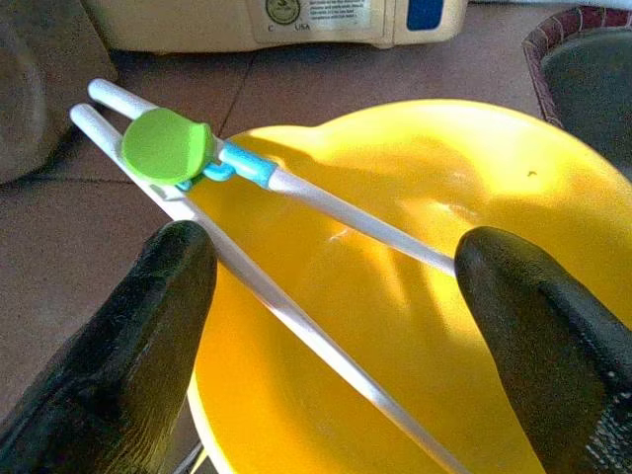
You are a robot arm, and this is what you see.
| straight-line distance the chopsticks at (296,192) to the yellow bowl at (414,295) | 6 cm |
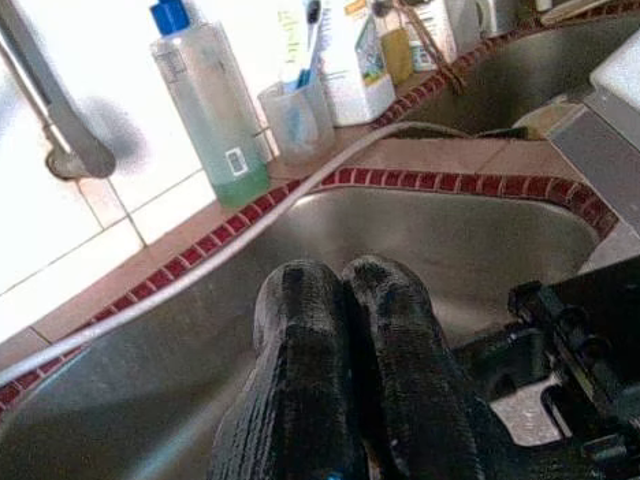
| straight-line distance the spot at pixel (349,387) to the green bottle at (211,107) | 50 cm |
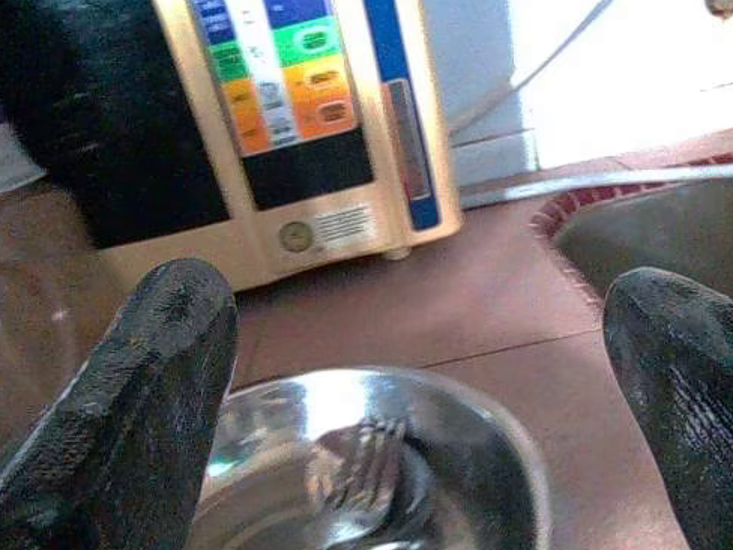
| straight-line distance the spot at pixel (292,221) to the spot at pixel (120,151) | 10 cm |
